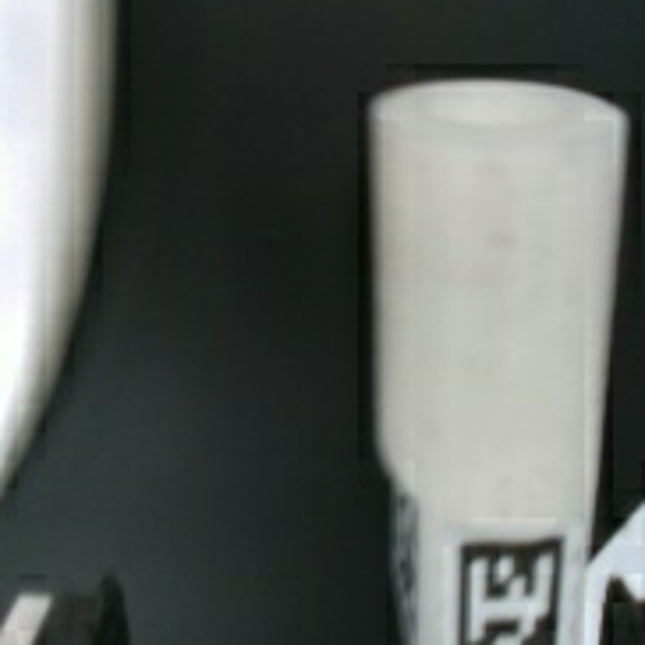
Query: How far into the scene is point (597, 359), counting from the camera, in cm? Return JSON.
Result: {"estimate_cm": 10.1}
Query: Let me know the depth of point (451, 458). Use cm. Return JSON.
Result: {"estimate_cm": 10.0}
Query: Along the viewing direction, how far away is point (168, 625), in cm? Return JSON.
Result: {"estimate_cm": 14.4}
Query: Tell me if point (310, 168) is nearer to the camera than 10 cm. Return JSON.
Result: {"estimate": false}
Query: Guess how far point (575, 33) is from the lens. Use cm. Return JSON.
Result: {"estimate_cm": 13.1}
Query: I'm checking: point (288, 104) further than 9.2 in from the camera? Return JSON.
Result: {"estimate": false}
